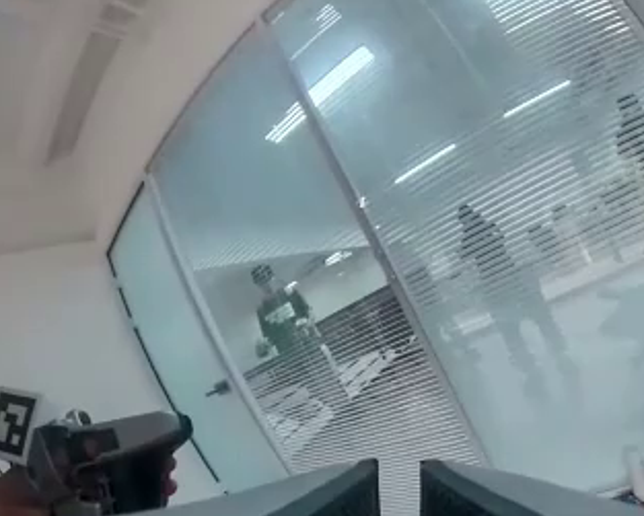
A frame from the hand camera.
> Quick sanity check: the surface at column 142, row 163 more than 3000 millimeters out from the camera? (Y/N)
N
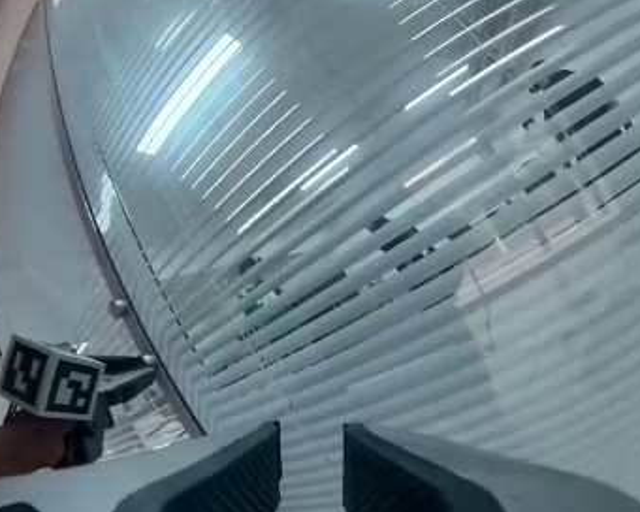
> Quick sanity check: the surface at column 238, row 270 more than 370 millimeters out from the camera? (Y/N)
N
